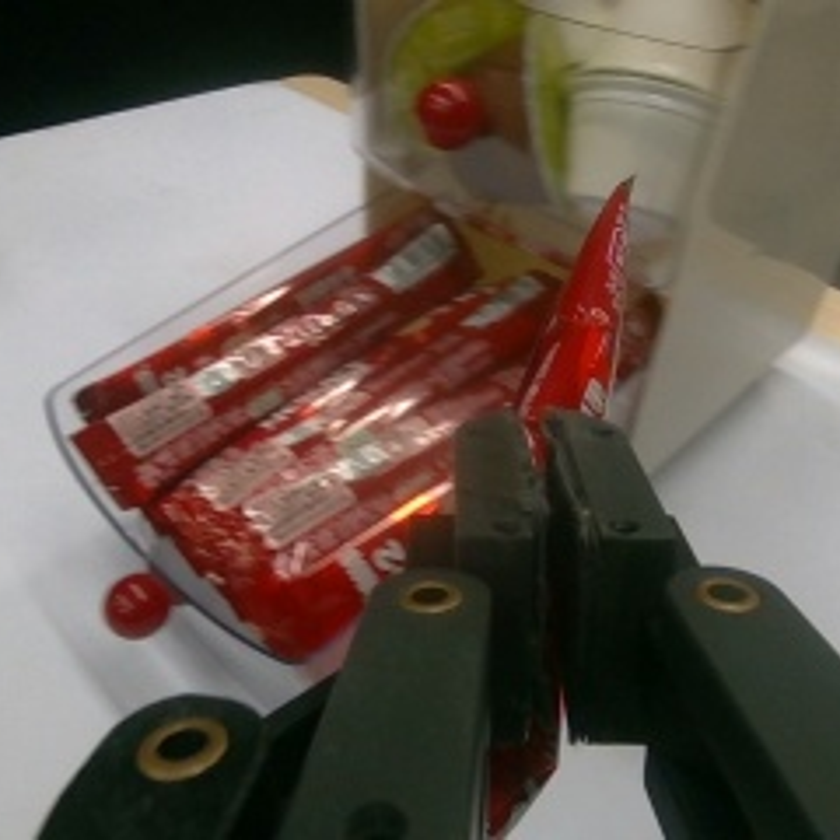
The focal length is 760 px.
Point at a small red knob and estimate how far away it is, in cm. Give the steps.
Pixel: (138, 596)
Edges: (116, 583), (160, 628)
Span in the image = sqrt((160 - 116)^2 + (628 - 583)^2) = 63 px
True span ≈ 1.6 cm
Distance = focal length * true span / span in the image = 760 * 1.6 / 63 = 19.3 cm
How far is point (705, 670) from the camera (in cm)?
6.1
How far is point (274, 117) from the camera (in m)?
0.536
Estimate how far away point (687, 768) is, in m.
0.068
